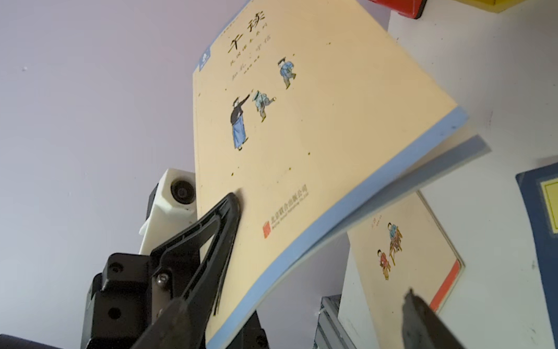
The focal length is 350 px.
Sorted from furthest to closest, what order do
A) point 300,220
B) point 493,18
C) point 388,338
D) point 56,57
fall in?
point 56,57 → point 388,338 → point 493,18 → point 300,220

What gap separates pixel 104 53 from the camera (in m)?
0.570

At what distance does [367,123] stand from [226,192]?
106 mm

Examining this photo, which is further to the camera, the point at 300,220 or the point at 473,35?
the point at 473,35

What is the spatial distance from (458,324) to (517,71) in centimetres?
20.5

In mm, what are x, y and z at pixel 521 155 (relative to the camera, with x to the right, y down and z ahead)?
(188, -14, 266)

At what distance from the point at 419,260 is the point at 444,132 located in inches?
11.15

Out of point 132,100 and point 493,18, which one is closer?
point 493,18

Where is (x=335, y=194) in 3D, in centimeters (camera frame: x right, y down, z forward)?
(2.5, 0.7, 15.3)

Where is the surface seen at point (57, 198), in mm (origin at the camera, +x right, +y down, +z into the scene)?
(-354, 32, 588)

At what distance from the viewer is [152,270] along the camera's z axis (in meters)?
0.237

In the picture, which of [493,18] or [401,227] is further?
[401,227]

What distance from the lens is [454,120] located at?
0.409ft

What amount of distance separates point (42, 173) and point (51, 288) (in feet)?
0.560

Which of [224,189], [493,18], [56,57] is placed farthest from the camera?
[56,57]

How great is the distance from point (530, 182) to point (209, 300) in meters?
0.223

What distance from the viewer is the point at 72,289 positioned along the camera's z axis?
23.90 inches

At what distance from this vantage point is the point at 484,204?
0.300 meters

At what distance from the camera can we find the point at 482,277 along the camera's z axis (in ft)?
0.962

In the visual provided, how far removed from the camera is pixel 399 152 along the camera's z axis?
0.447 ft

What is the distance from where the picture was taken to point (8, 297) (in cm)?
59.6

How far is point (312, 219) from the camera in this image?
0.159 metres

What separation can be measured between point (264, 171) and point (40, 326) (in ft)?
1.956
